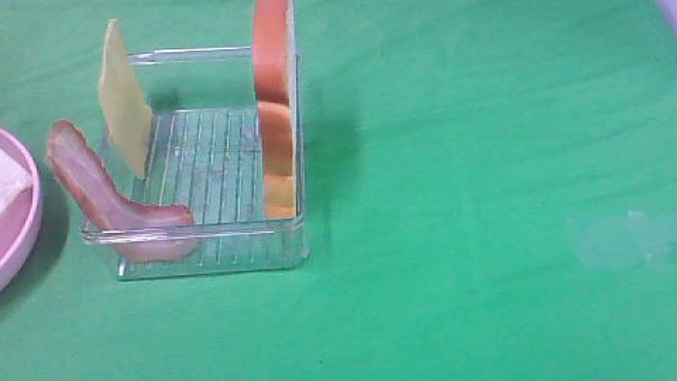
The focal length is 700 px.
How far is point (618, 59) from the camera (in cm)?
61.6
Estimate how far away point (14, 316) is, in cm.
43.7
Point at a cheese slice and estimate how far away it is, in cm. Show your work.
Pixel: (126, 110)
Opposite edges: (104, 36), (145, 170)
Size in pixels = √((145 − 104)² + (170 − 36)²) = 140 px
True size ≈ 9.4 cm
Distance from the camera = focal length × true size ÷ size in pixels = 700 × 9.4 ÷ 140 = 47.0 cm
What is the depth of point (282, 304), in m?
0.444
